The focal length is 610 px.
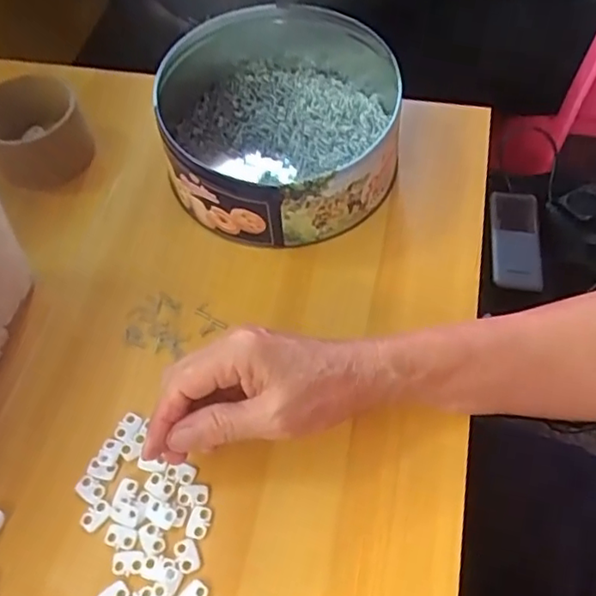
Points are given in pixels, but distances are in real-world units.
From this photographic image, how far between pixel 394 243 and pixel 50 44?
930 millimetres

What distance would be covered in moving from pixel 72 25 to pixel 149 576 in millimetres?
1018

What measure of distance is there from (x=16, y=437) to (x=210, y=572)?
152 mm

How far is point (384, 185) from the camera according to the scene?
469 millimetres

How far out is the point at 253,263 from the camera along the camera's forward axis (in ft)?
1.488

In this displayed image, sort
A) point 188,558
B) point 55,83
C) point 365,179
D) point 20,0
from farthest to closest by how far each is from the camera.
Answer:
point 20,0
point 55,83
point 365,179
point 188,558

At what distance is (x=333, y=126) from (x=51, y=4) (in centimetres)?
78.4

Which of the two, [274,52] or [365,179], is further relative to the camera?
[274,52]

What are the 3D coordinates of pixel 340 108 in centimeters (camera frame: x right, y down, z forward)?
(3.6, -16.1, 52.1)

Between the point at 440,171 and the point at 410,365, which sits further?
the point at 440,171

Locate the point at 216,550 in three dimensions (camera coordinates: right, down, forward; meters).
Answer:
(-0.047, 0.145, 0.347)

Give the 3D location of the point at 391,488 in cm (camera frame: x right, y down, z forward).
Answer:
(5.5, 11.3, 35.9)

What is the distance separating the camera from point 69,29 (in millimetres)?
1084

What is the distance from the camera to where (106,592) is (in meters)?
0.338

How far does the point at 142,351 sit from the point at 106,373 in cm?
2.8

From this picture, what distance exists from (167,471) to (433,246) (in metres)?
0.252

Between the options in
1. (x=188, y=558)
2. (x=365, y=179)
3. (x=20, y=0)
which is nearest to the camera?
(x=188, y=558)

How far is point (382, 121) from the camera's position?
50.5 cm

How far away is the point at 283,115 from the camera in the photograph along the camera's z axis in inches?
20.51

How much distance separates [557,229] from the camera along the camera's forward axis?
0.644m

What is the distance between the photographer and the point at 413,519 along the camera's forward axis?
35.3 cm

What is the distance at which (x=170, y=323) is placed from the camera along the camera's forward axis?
43.1 cm

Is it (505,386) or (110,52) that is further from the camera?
(110,52)
